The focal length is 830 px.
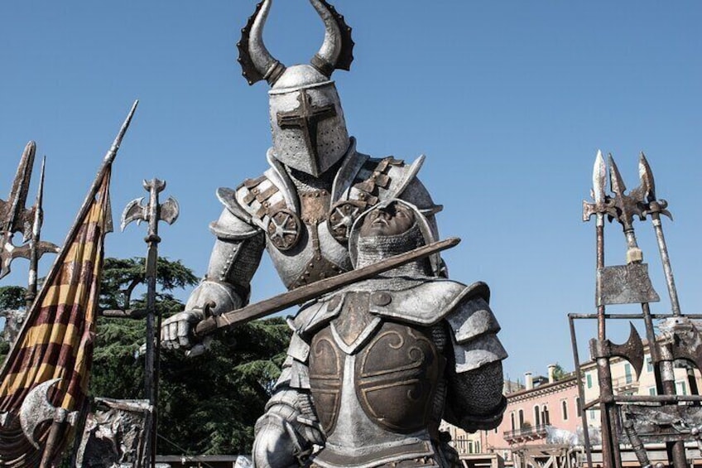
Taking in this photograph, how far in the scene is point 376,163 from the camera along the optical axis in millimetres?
5473

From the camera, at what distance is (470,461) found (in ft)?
84.3

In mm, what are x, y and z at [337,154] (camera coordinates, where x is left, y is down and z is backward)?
(89, -518, -5391)

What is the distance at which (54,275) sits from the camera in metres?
6.26

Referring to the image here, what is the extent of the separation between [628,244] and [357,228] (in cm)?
394

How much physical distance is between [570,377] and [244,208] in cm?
4225

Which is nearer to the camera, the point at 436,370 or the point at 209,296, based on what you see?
the point at 436,370

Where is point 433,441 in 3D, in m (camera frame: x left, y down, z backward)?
(-0.42, 1.05, -4.18)

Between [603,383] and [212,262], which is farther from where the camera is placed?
[603,383]

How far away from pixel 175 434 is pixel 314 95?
19804 millimetres

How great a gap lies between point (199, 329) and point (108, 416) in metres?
1.85

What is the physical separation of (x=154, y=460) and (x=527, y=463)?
1625 centimetres

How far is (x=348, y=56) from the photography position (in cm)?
550

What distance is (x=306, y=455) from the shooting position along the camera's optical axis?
4.31 meters

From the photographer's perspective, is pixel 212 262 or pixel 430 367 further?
pixel 212 262

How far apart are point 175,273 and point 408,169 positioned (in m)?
21.2

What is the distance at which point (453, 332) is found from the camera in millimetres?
4188

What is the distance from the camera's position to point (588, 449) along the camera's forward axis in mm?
7195

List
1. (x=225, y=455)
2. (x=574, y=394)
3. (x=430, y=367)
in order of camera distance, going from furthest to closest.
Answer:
1. (x=574, y=394)
2. (x=225, y=455)
3. (x=430, y=367)

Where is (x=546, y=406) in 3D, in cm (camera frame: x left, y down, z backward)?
(-1121, 986, -4741)

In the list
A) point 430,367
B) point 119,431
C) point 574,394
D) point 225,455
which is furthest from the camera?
point 574,394

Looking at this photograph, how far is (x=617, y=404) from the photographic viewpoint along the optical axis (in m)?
6.70

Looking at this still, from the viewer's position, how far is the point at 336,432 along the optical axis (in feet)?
13.4
